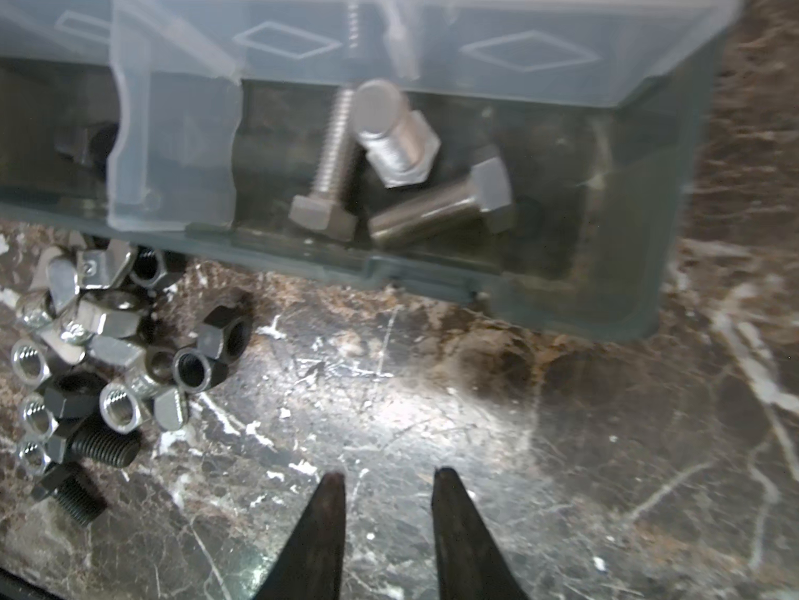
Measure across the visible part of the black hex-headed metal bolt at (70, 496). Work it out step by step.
Actual size ≈ 3.3 cm
Edge pixels: (45, 473), (94, 518)
Size in pixels = √((94 − 45)² + (518 − 473)²) = 67 px
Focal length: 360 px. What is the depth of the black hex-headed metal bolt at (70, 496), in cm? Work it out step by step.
Depth = focal length × actual size ÷ size in pixels = 360 × 3.3 ÷ 67 = 17.7 cm
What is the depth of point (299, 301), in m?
0.158
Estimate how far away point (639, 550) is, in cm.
13.8
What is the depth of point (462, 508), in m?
0.077
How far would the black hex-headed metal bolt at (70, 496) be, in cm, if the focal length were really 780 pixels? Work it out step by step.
Depth = focal length × actual size ÷ size in pixels = 780 × 3.3 ÷ 67 = 38.4 cm
